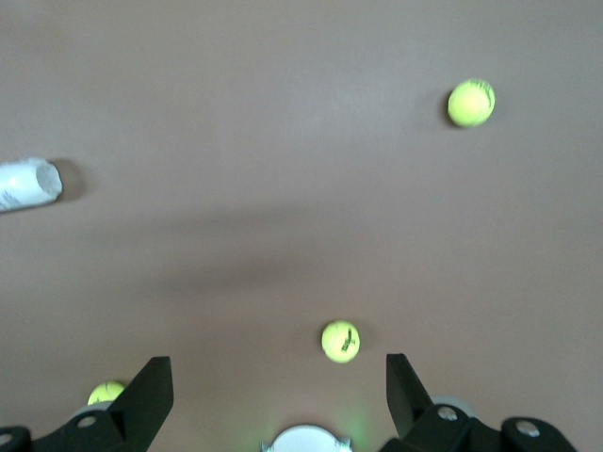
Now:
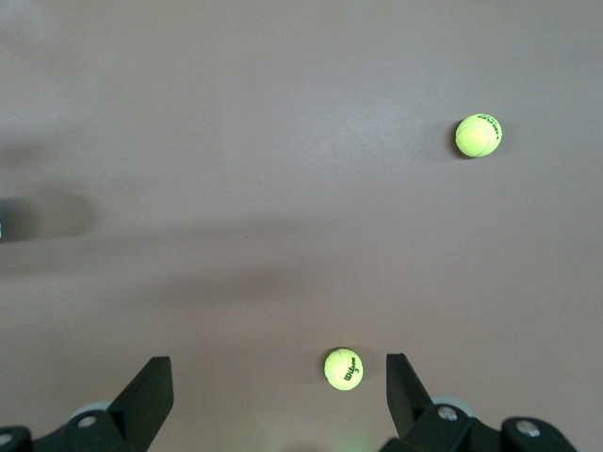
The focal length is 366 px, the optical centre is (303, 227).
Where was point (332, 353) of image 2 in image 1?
[328, 325]
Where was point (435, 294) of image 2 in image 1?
[430, 265]
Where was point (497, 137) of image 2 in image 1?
[490, 104]
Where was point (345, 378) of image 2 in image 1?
[341, 350]
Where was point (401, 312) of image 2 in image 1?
[397, 284]
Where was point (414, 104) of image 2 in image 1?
[405, 74]
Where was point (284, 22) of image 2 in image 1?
out of view
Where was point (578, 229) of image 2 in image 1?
[573, 197]
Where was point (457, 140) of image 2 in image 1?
[449, 110]
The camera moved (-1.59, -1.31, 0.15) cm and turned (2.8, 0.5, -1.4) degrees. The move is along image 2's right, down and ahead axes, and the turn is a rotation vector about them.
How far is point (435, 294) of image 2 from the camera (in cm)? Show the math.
Same point in image 1: (430, 265)
Lens distortion: small
Corrected for the turn = (430, 265) rotated by (-2.8, -0.5, 1.4) degrees = (426, 286)
Disparity in x = 426 − 435 = -9 px, too small to triangulate
Estimated depth ≈ 65.1 cm
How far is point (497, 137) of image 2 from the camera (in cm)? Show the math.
Same point in image 1: (490, 104)
Lens distortion: small
Corrected for the turn = (490, 104) rotated by (-2.8, -0.5, 1.4) degrees = (486, 129)
Disparity in x = 486 − 497 = -11 px
Pixels from centre = 486 − 303 = 183 px
Depth = (focal length × move right − pixels from centre × move ahead) ÷ disparity = (366 × (-1.59) − 183 × 0.15) ÷ (-11) = (-581.94 − 27.45) ÷ (-11) = -609.39 ÷ (-11) = 55.4 cm
